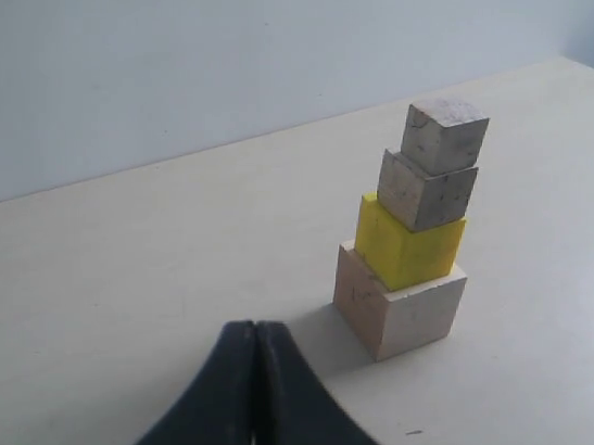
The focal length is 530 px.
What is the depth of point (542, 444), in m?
0.42
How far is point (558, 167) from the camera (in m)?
0.73
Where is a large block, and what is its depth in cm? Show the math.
Location: (397, 321)
Edge pixels: (334, 294), (453, 321)
Size in the image = √((453 - 334)² + (321 - 294)²) = 122 px
True size ≈ 10.9 cm
Depth = focal length × true size / size in the image = 530 × 10.9 / 122 = 47.4 cm
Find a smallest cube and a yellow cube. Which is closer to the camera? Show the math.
Smallest cube: at (445, 129), depth ≈ 35.2 cm
Yellow cube: at (406, 258), depth ≈ 42.4 cm
Depths: 35.2 < 42.4
Closer to the camera: smallest cube
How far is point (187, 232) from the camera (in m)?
0.63
